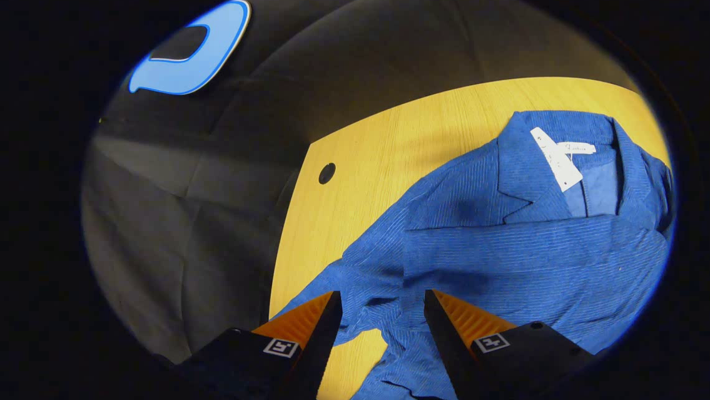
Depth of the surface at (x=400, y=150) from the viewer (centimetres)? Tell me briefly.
The estimated depth of the surface at (x=400, y=150) from the camera is 30.2 cm.
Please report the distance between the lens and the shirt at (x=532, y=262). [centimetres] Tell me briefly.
The distance between the lens and the shirt at (x=532, y=262) is 11.7 cm.
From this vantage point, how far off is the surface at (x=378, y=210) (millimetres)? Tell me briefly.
Relative to the camera, the surface at (x=378, y=210) sits at a depth of 287 mm.
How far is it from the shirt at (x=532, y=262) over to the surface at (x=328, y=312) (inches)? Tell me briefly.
The surface at (x=328, y=312) lies at a distance from the shirt at (x=532, y=262) of about 7.0 in.
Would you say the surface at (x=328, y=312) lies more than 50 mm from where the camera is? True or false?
True.
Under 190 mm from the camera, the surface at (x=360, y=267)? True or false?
False.
